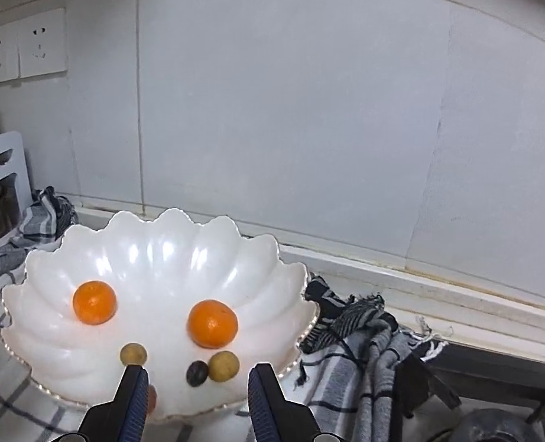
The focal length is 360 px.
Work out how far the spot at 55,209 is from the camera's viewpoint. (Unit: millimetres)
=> 442
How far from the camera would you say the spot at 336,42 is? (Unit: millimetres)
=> 336
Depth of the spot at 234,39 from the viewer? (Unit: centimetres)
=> 35.2
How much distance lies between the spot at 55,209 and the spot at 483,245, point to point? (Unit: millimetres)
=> 560
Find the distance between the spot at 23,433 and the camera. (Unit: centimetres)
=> 20.0
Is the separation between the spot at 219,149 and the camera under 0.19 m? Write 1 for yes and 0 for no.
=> 0
